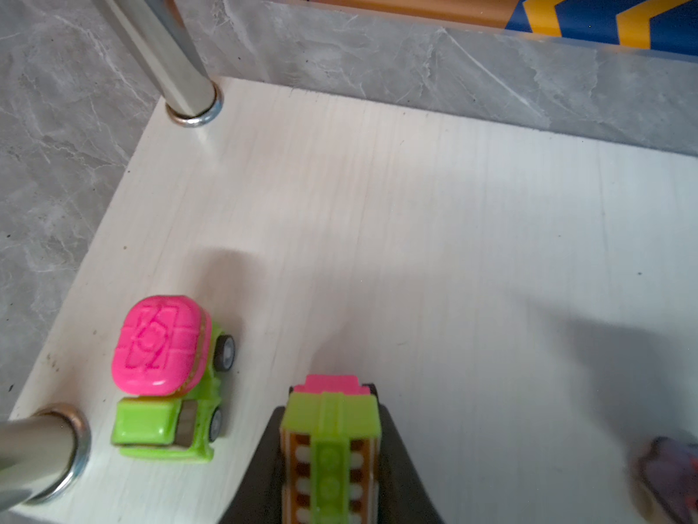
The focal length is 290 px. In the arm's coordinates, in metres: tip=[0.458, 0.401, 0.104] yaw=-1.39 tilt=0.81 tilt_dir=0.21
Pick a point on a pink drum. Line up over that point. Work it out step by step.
Pink drum: at (168, 377)
Going straight down, the gripper lands at: (332, 423)
Error right in the image ≈ -0.049 m
Error up in the image ≈ 0.012 m
Image right, in the arm's axes = (cos(yaw), sin(yaw)) = (cos(-1.39), sin(-1.39)) = (0.180, -0.984)
Image up, in the arm's axes = (-sin(yaw), cos(yaw)) = (0.984, 0.180)
Move = error right × image right + error up × image up = -0.049 × (0.180, -0.984) + 0.012 × (0.984, 0.180) = (0.003, 0.050) m
New position = tip + move = (0.458, 0.401) + (0.003, 0.050) = (0.461, 0.451) m
Distance to move = √(0.003² + 0.050²) = 0.050 m
Lined up before moving (within 0.02 m)? 0.050 ≥ 0.02, so no
